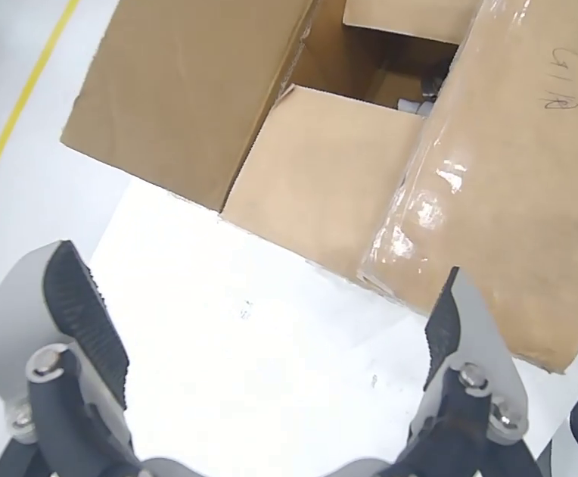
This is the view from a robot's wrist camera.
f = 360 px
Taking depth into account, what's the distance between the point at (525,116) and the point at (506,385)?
Approximately 18.2 centimetres

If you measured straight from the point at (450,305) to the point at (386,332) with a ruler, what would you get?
Approximately 28.2 centimetres

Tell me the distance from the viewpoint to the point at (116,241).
Approximately 53.7 centimetres

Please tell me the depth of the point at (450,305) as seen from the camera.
Approximately 10.9 centimetres

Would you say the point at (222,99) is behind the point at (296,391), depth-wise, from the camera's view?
Nope

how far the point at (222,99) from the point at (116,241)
Approximately 34.5 centimetres

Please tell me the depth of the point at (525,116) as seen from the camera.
Approximately 21.2 centimetres

